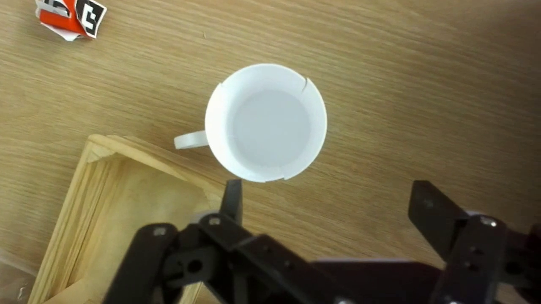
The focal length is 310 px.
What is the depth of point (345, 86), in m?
0.256
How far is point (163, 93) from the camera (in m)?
0.267
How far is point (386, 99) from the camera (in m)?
0.254
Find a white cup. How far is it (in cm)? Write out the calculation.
Position in the image: (263, 133)
Edges: (210, 98), (321, 148)
Size in the image = sqrt((321 - 210)**2 + (148 - 98)**2) = 122 px
Actual size ~ 7.1 cm
Distance from the camera = focal length * actual size / size in the image = 310 * 7.1 / 122 = 18.0 cm
